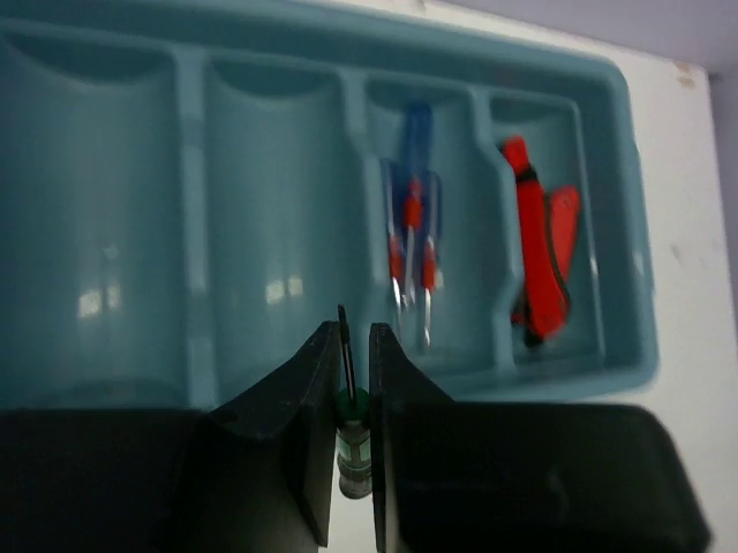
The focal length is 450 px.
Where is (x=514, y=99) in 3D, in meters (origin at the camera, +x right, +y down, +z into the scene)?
(0.133, -0.171, 0.417)

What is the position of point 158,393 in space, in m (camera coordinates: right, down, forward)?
(-0.151, 0.078, 0.316)

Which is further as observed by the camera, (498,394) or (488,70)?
(488,70)

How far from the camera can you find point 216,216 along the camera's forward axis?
0.345 metres

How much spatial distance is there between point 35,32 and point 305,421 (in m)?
0.340

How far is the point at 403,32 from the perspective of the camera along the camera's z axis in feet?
1.114

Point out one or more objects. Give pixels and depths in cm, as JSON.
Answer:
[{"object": "glossy teal plastic tray", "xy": [629, 209], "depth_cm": 39.8}]

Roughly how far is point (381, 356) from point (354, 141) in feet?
0.886

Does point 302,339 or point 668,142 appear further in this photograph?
point 668,142

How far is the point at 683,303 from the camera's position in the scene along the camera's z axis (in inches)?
22.43

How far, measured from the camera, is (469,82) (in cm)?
38.7

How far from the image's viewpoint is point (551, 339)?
1.399 ft

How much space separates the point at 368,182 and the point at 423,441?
30.9 cm

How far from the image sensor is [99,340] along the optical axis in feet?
1.019

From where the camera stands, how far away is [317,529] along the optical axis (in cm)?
8.6

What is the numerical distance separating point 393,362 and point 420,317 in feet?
0.994

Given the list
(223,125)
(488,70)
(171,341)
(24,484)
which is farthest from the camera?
(488,70)

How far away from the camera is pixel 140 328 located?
32.0 cm
